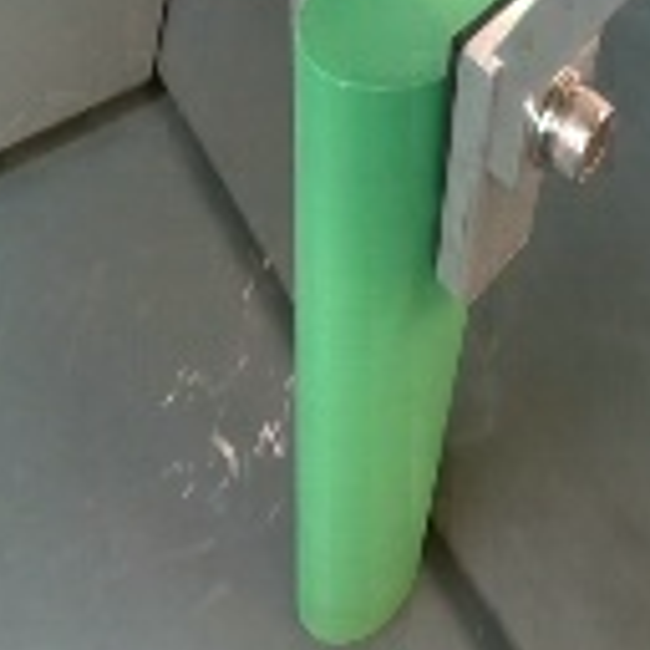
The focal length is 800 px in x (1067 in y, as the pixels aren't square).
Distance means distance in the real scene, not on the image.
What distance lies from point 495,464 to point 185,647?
9.7 cm

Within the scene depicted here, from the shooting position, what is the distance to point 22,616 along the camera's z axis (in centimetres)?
23.1

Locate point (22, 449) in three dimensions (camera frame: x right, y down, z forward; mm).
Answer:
(-96, 30, 257)

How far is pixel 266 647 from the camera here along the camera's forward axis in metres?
0.23

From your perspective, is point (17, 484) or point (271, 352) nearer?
point (17, 484)

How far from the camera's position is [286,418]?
266mm

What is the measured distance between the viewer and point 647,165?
213mm

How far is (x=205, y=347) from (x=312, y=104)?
0.16 meters

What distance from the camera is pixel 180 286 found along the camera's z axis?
291 mm

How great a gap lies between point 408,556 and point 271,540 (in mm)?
49

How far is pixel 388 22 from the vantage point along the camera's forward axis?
125mm

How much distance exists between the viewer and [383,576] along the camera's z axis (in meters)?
0.21

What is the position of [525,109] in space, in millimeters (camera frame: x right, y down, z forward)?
(28, -23, 112)

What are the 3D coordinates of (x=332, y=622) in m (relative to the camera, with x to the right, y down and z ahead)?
(0.002, 0.062, 0.222)

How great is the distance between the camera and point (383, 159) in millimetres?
125

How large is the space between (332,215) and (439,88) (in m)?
0.03

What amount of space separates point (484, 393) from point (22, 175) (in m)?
0.19

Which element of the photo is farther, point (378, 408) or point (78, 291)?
point (78, 291)

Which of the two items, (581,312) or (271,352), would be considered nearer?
(581,312)

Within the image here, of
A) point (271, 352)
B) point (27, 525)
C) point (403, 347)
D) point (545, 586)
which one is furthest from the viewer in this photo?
point (271, 352)

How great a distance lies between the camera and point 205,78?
12.41 inches

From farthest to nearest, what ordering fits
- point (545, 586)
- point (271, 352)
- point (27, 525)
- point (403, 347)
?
1. point (271, 352)
2. point (27, 525)
3. point (545, 586)
4. point (403, 347)

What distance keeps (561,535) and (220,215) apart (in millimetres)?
159
